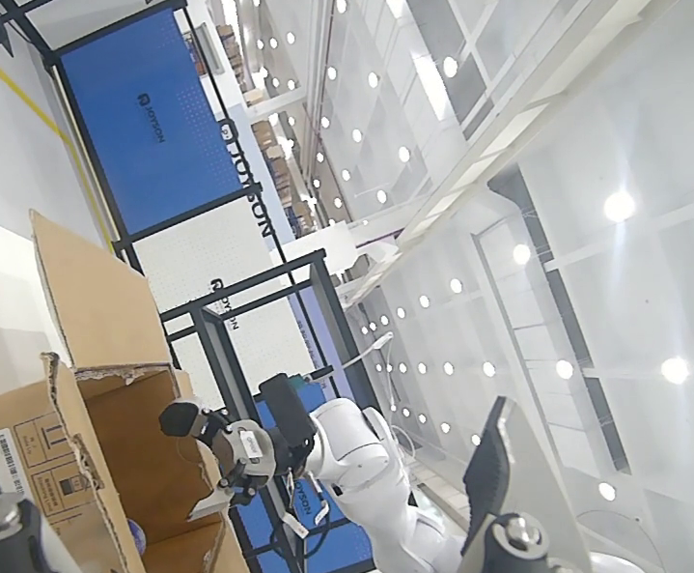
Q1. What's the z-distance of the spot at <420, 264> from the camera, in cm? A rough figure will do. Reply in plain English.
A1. The depth of the spot at <420, 264> is 683 cm.

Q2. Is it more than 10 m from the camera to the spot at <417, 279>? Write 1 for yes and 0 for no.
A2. 0

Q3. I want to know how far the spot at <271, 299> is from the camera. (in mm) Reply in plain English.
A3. The range from the camera to the spot at <271, 299> is 1513 mm.

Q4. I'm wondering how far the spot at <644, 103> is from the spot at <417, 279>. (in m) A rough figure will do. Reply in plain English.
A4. Between the spot at <417, 279> and the spot at <644, 103>, the distance is 3.14 m.

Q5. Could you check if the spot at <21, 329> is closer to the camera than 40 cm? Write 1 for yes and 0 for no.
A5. 0

